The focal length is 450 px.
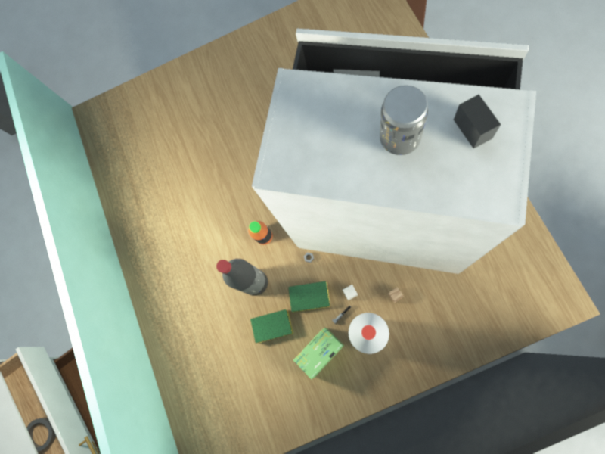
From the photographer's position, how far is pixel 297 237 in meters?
1.154

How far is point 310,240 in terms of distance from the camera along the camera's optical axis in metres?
1.171

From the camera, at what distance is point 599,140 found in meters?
2.062

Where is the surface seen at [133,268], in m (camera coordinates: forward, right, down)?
(1.363, -0.511, 0.127)

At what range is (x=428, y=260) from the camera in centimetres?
112.7

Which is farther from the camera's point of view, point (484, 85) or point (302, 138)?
point (484, 85)

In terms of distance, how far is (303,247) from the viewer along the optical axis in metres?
1.289

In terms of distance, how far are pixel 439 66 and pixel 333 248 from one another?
0.530 metres

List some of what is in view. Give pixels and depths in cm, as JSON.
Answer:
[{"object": "block", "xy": [476, 121], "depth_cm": 71.6}, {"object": "box", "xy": [318, 352], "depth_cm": 115.2}, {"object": "jar", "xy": [403, 119], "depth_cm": 66.6}, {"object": "bottle", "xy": [368, 333], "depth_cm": 92.1}]

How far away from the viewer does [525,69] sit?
219.4cm

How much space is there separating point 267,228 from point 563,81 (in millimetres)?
1760

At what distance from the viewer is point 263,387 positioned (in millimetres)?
1225

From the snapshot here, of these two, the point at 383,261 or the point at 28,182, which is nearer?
the point at 383,261

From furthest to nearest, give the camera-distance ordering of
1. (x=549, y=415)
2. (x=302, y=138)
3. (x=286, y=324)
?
1. (x=286, y=324)
2. (x=549, y=415)
3. (x=302, y=138)

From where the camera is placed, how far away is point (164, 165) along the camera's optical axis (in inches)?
56.44

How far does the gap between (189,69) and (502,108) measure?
3.548 ft

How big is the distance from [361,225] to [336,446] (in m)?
1.123

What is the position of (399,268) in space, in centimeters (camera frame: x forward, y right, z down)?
(125.1, 26.9, 11.4)
